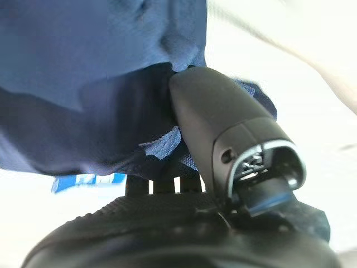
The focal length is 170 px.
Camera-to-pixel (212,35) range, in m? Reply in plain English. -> About 0.262 meters.
